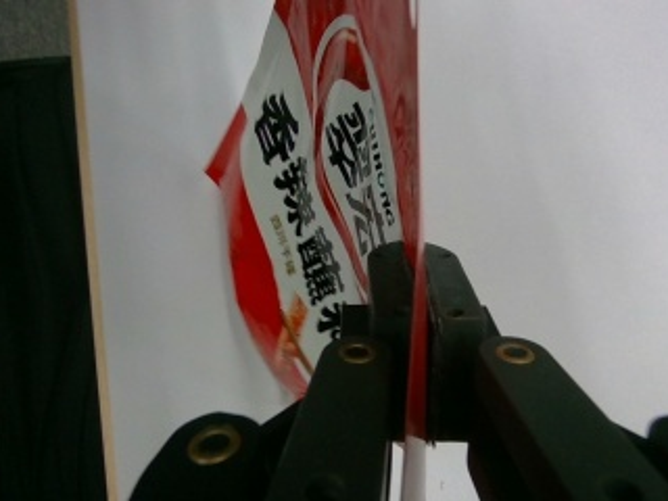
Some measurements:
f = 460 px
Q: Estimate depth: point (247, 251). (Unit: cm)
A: 24 cm.
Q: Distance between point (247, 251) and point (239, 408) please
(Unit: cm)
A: 8 cm.
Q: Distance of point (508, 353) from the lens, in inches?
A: 3 in.
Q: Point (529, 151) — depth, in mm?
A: 298 mm.
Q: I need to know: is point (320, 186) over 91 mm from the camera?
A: Yes.
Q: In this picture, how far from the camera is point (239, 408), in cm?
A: 25 cm.
